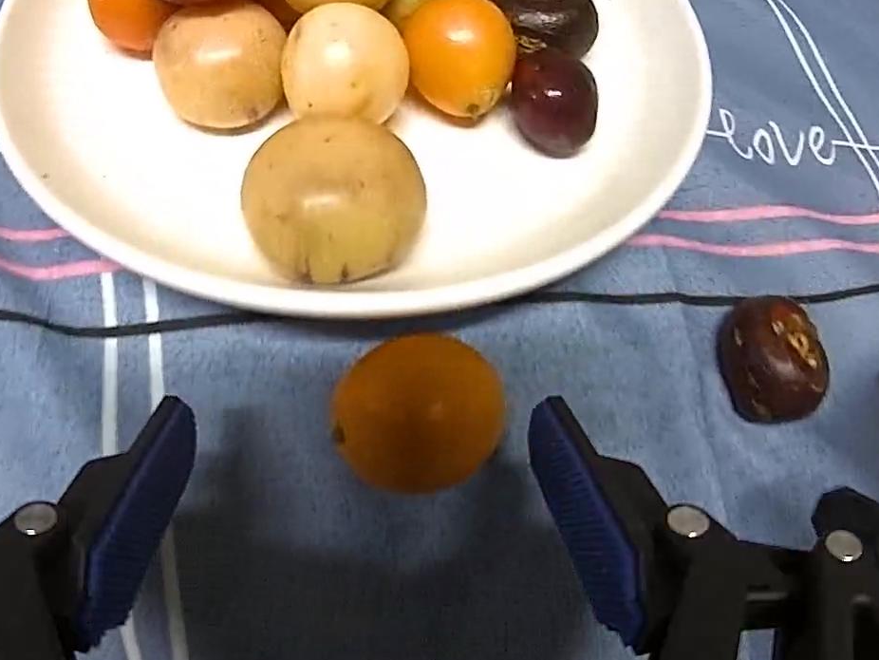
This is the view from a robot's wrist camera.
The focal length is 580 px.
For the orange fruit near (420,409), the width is 4 centimeters.
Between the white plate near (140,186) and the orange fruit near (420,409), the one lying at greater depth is the white plate.
